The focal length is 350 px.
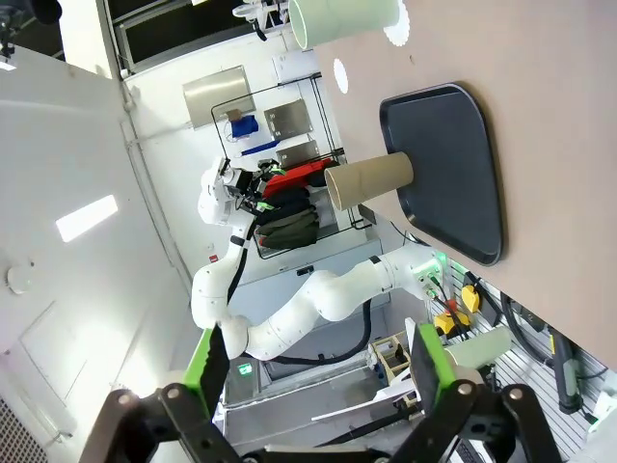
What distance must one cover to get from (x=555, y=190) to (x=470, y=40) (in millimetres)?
213

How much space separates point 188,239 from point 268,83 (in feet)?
7.651

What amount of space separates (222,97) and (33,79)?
236.6cm

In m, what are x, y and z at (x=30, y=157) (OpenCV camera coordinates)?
(-2.219, -0.701, 2.252)

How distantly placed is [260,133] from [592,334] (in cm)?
428.1

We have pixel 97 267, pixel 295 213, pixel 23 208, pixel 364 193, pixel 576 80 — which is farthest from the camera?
pixel 295 213

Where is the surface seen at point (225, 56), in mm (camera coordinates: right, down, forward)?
(-932, -2371, 3993)

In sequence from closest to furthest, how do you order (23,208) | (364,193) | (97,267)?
(364,193), (23,208), (97,267)

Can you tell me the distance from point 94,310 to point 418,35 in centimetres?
310.0

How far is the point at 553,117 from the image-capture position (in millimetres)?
275

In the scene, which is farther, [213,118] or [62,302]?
[213,118]

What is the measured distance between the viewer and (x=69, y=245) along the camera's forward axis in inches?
101.62

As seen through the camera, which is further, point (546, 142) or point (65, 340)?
point (65, 340)

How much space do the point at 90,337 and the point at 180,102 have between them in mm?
3092

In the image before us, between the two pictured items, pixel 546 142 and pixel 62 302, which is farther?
pixel 62 302

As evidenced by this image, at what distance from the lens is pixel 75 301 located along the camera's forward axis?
8.032 feet

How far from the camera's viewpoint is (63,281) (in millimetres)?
2368

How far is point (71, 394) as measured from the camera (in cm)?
198.3

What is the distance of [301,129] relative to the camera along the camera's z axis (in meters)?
4.181

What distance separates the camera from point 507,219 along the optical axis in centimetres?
43.8

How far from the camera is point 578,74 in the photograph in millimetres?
214

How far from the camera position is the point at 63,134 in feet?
9.150

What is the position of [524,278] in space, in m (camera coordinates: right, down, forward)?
(0.329, 0.052, 0.435)
